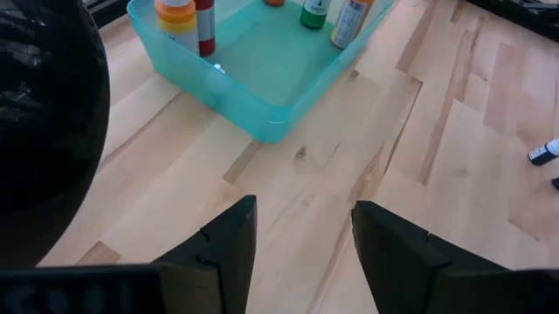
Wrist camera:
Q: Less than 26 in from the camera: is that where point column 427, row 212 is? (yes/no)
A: yes
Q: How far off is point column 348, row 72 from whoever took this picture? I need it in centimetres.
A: 35.8
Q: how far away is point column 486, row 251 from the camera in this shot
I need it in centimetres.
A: 26.4
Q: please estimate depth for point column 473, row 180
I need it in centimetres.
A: 30.4
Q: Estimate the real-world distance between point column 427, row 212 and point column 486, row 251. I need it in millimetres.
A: 63
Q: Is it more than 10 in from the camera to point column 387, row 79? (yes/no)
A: yes
